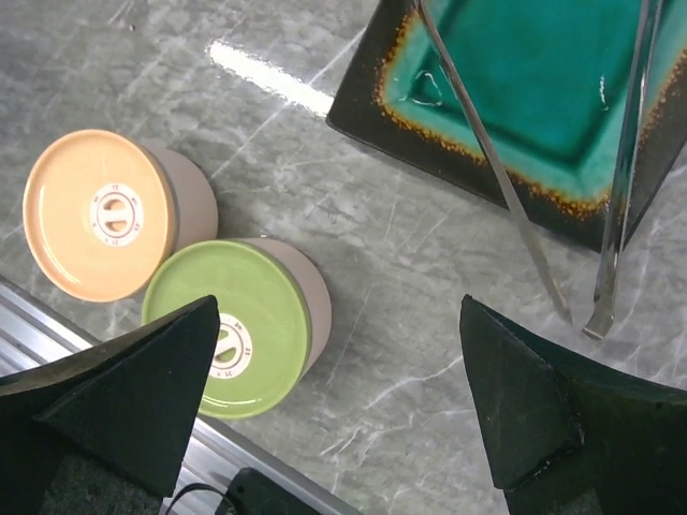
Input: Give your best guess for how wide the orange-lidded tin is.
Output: 12.3 cm.
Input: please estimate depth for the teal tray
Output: 28.4 cm.
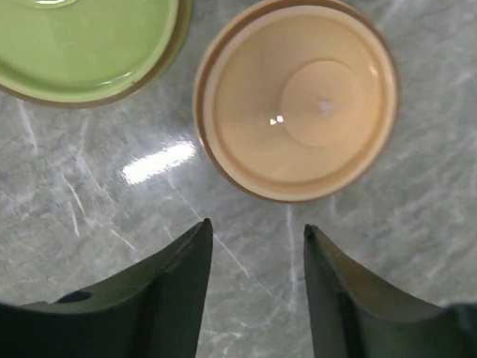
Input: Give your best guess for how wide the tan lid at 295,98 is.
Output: 10.9 cm.
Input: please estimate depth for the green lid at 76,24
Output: 16.5 cm.
